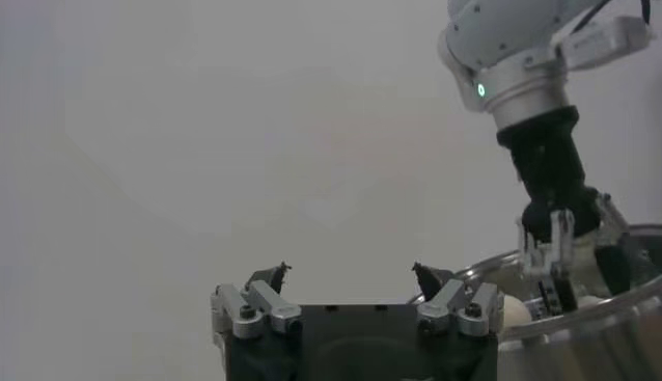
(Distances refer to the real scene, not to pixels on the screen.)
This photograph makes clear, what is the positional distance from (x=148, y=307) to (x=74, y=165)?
0.28 metres

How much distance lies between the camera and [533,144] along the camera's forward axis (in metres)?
0.27

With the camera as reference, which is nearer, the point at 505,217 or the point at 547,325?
the point at 547,325

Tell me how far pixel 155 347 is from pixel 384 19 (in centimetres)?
75.8

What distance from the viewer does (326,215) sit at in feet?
2.12

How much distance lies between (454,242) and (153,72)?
2.156 ft

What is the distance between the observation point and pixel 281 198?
63.7 cm

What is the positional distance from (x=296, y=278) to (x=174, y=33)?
50.5cm

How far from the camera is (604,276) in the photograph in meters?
0.29

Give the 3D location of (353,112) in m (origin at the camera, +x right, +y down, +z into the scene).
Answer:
(0.044, -0.153, 0.674)

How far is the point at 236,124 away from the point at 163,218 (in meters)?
0.21

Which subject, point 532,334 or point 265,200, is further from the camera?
point 265,200

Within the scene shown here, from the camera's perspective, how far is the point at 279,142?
0.65 metres

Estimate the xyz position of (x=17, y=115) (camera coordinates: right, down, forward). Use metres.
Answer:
(-0.531, -0.126, 0.575)

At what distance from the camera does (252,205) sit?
24.76 inches

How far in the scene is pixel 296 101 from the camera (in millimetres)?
658

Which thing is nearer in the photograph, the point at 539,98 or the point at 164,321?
the point at 539,98

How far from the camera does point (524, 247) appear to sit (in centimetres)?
28.1

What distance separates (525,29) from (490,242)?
0.52 m

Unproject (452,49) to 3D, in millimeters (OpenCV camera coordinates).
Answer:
(108, -124, 300)

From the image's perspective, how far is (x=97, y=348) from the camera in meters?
0.57
